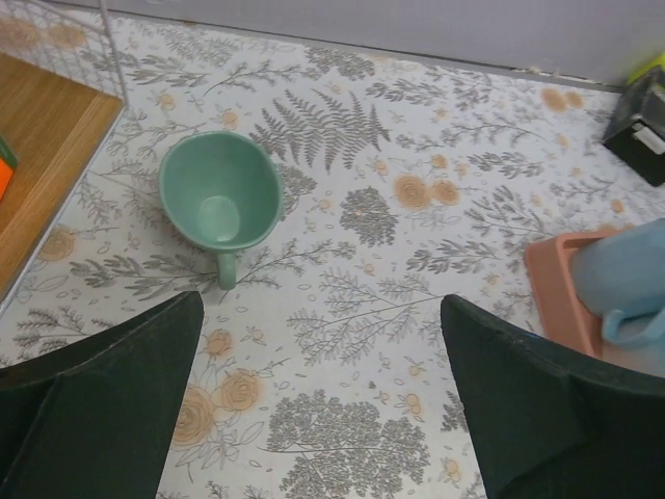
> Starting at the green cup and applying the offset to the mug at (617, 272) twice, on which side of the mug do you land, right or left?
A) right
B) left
A) right
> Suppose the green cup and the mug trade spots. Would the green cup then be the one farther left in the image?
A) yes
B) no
B) no
